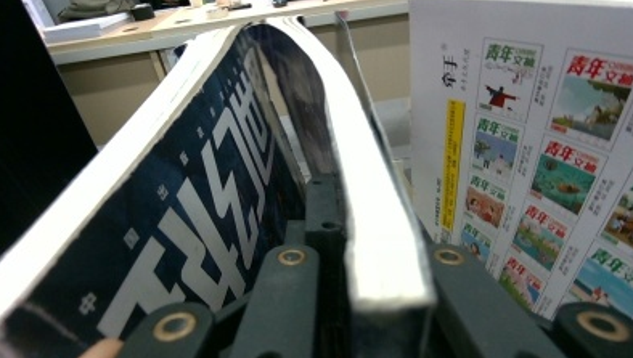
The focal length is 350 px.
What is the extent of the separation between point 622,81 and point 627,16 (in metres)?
0.02

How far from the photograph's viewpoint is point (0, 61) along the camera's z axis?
0.93 meters

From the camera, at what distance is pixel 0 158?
3.292 feet

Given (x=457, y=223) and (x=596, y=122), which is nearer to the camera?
(x=596, y=122)

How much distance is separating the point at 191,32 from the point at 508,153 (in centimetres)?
131.4

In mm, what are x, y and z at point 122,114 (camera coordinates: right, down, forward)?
(-774, -257, 1394)

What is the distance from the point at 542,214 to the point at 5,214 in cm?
142.7

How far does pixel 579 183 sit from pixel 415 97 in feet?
0.30

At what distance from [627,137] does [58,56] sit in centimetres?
155.3

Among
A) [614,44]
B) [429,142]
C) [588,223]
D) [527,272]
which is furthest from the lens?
[429,142]

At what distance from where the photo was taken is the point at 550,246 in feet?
0.54

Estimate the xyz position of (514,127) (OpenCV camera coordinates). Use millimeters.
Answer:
(91, -24, 158)

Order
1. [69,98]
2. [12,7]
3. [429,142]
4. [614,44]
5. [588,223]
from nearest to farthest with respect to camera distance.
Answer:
1. [614,44]
2. [588,223]
3. [429,142]
4. [12,7]
5. [69,98]

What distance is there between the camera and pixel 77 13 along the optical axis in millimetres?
1378

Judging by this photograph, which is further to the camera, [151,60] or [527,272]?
[151,60]

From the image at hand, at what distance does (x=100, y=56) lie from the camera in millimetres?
1242

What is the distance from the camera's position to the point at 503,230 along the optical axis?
0.19m

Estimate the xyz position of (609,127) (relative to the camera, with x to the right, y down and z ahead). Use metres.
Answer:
(0.107, -0.019, 0.125)

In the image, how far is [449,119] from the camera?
0.19 metres

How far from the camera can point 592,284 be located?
14.9cm

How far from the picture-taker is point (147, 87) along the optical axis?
1.34m

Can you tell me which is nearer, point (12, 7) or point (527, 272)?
point (527, 272)
